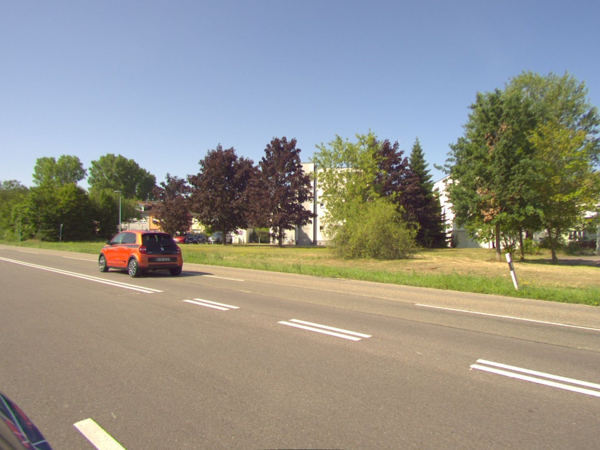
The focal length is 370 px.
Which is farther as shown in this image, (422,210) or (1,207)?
(1,207)

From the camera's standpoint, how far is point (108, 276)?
502 inches

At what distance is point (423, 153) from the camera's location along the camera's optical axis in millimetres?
39332

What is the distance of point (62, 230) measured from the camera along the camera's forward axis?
201 ft

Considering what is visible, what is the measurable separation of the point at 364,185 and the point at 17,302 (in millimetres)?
22034

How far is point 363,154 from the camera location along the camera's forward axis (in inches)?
1116

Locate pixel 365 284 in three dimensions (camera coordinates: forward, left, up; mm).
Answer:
(11603, -2027, -1800)

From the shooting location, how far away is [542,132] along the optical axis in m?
21.0

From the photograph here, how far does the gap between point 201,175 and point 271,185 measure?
10.3 m

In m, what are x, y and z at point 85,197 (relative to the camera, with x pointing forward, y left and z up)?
(63.50, 36.02, 4.50)

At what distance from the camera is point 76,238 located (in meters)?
62.0

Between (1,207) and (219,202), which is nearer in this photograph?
(219,202)

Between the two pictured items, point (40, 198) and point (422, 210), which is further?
point (40, 198)

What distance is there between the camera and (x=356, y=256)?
63.8 ft

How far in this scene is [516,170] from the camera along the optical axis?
56.6 feet

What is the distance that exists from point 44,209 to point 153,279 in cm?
5876

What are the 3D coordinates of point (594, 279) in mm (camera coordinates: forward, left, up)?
(12052, -9614, -1731)

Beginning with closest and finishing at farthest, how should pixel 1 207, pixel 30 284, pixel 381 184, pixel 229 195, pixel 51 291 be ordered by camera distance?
pixel 51 291
pixel 30 284
pixel 381 184
pixel 229 195
pixel 1 207

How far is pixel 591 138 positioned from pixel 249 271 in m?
19.6

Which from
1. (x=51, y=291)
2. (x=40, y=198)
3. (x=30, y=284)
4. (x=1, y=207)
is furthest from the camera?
(x=1, y=207)

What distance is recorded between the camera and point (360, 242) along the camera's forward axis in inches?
786

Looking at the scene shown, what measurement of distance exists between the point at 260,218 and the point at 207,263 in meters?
21.2

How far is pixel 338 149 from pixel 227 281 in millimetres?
20296
